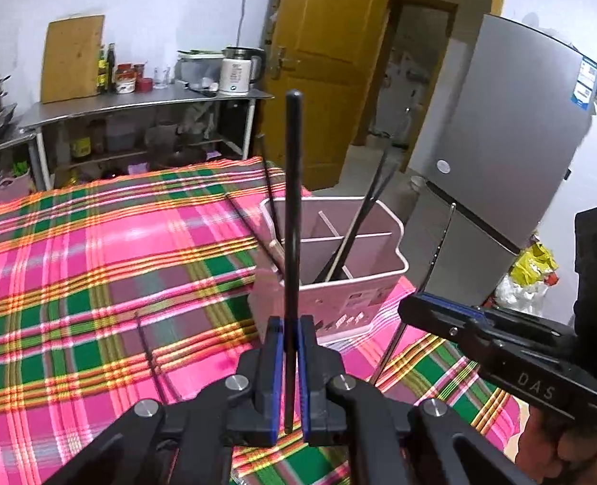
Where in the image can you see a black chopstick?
(293,216)

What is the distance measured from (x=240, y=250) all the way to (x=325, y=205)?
0.17 metres

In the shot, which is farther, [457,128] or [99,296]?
[457,128]

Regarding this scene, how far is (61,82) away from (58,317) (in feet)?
4.56

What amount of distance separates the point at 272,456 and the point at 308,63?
5.670 feet

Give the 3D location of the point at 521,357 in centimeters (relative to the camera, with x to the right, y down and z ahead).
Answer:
(9.8, 4.9, 9.3)

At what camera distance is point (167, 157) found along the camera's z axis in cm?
132.2

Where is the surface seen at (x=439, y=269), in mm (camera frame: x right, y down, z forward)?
(605, 113, 1157)

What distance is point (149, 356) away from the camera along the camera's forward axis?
0.876 ft

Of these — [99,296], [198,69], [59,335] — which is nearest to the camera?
[59,335]

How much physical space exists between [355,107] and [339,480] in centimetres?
211.1

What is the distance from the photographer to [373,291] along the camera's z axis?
0.30 meters

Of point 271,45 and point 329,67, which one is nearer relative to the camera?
point 271,45

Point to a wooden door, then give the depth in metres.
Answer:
(321, 64), 1.500 metres

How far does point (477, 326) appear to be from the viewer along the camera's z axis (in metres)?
0.13

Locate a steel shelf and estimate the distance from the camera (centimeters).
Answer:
(140, 100), 102.3 centimeters

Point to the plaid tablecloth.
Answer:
(54, 283)

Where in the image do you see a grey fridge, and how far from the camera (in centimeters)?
(507, 150), 80.6 centimeters

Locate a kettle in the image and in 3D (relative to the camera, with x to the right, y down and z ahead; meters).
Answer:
(238, 73), at (-0.267, -0.771, 1.161)

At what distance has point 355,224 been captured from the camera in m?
0.28

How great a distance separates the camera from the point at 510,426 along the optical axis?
260 millimetres

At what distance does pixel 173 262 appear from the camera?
0.38 meters

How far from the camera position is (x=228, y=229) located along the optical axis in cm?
46.4
